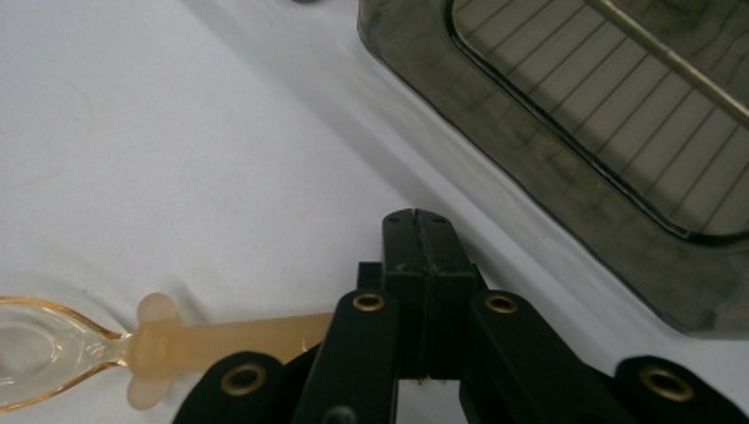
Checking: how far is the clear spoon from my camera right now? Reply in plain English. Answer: Depth: 0.099 m.
